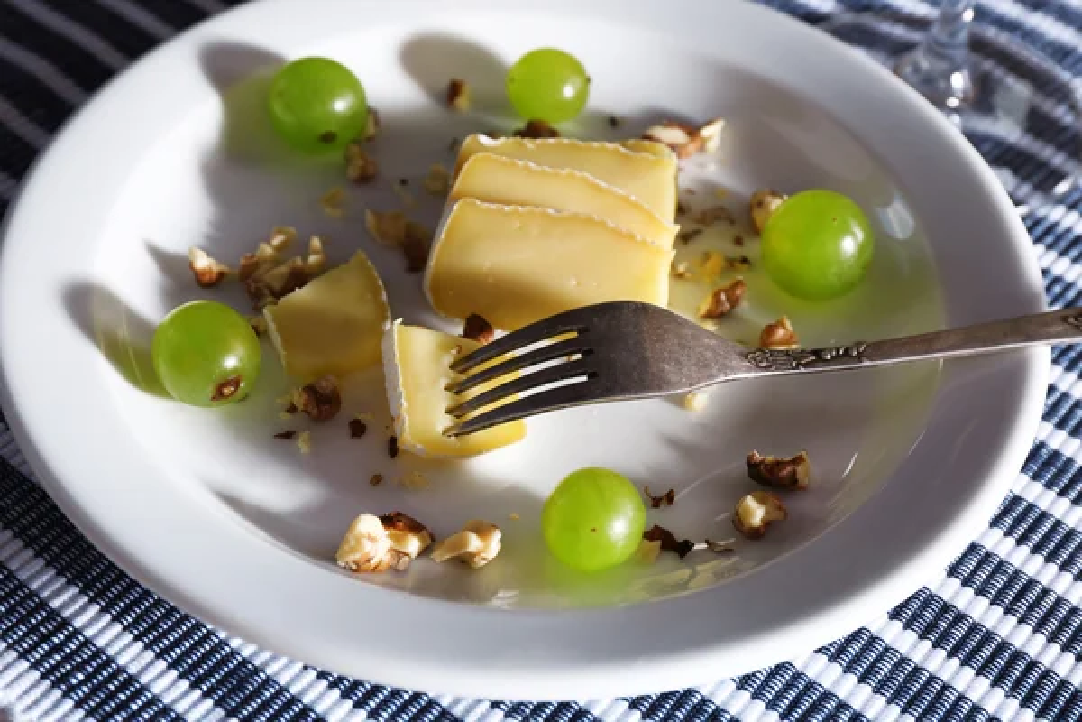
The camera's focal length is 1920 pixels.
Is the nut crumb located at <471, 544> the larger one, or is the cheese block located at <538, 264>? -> The cheese block is physically larger.
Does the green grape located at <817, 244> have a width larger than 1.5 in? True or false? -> False
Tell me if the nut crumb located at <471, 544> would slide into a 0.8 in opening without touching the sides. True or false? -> True
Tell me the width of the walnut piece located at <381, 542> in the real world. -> Maybe 0.4 in.
